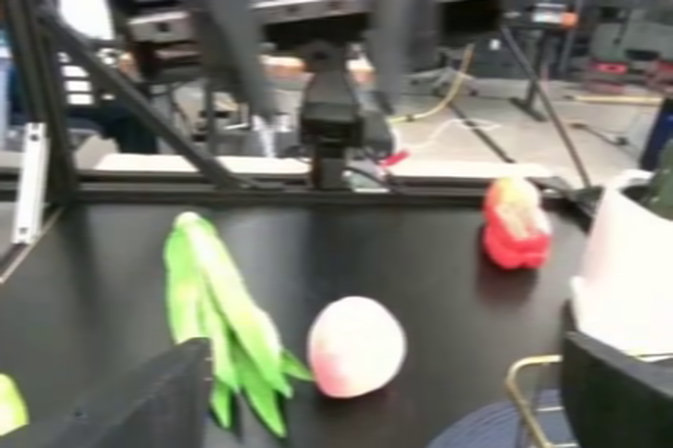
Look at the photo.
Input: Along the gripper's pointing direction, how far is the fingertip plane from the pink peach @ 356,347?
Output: 24.3 centimeters
